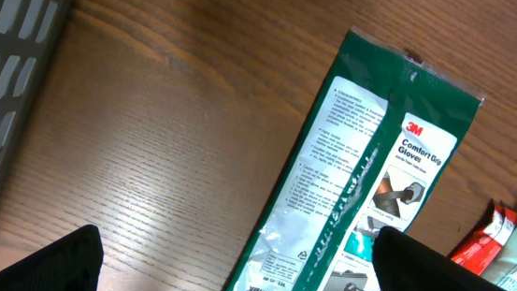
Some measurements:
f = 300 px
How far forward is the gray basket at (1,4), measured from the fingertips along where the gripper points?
0.076 m
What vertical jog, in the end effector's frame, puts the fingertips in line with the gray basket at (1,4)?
0.066 m up
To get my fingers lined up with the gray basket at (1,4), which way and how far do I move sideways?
0.104 m to the left
